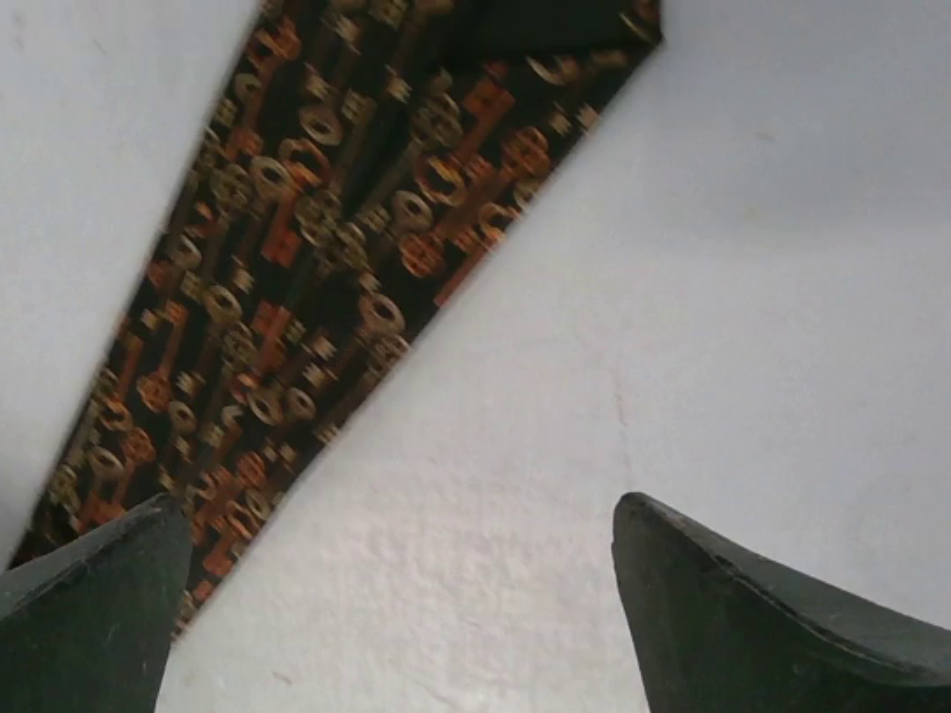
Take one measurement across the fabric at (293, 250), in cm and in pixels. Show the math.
Actual size ≈ 7.1 cm
Opposite edges: (191, 168), (408, 342)
Size in the image = √((408 − 191)² + (342 − 168)²) = 278 px
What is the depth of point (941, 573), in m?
0.203
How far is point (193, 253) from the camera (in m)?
0.195
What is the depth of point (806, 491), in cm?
20.1
